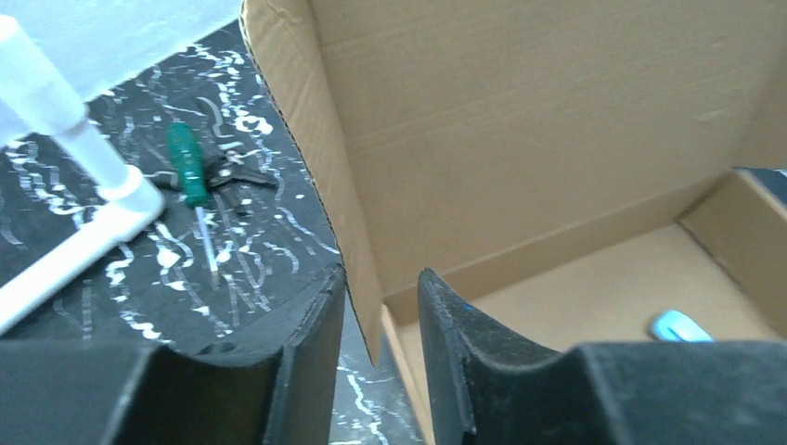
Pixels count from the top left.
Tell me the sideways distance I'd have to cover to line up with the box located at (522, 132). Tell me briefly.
Approximately 68 millimeters to the right.

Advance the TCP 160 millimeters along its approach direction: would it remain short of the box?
Nope.

